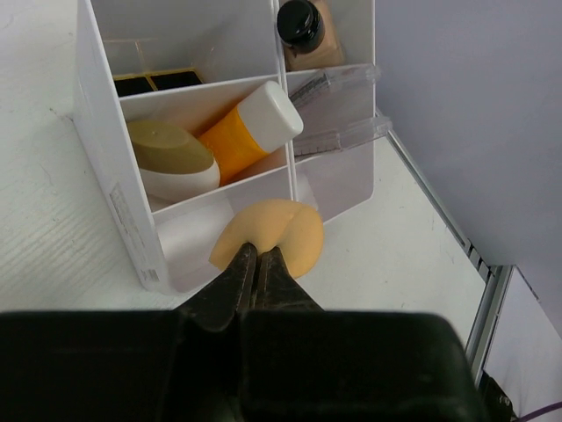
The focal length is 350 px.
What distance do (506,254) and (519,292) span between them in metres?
0.07

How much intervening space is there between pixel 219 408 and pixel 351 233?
32.3 centimetres

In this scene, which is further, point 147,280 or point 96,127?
point 147,280

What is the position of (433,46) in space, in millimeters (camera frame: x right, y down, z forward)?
(185, -196, 398)

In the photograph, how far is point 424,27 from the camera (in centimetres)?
39.0

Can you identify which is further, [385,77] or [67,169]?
[385,77]

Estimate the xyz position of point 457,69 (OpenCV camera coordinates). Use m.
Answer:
(0.215, -0.170, 0.402)

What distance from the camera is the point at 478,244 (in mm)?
551

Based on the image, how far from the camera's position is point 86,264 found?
0.23 meters

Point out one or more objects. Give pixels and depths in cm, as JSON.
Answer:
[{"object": "tray", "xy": [123, 211], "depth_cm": 20.9}, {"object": "sponge", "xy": [283, 230], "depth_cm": 14.1}]

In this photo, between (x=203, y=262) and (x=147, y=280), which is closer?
(x=147, y=280)

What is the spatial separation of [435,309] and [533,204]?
0.660 ft

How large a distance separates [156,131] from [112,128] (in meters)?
0.02

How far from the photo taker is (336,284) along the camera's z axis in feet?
1.14

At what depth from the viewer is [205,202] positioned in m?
0.21

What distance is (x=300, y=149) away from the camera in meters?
0.24

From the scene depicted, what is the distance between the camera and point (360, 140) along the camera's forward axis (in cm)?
24.4

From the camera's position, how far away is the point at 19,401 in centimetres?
2.9
